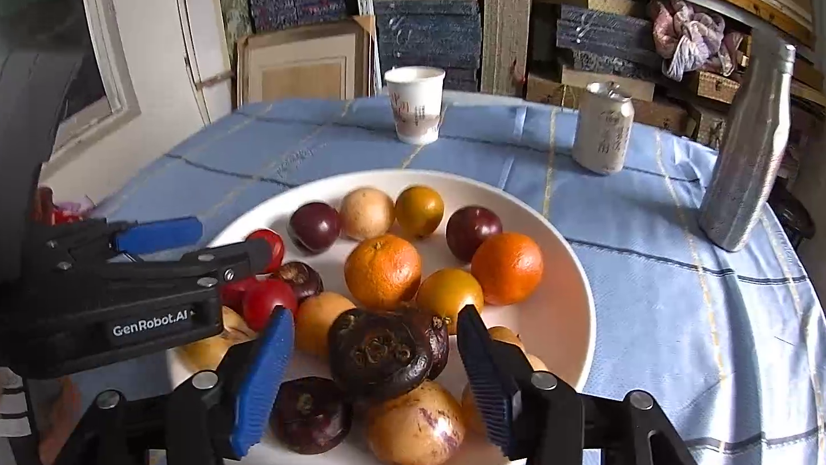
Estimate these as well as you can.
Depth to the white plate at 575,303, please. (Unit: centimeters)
17.4 centimeters
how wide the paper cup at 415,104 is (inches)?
2.5 inches
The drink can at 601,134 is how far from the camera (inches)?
12.1 inches
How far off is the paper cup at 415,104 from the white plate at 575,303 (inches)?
11.5 inches
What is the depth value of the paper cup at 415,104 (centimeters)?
39.2 centimeters
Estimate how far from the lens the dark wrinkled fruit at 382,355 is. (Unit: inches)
5.3 inches
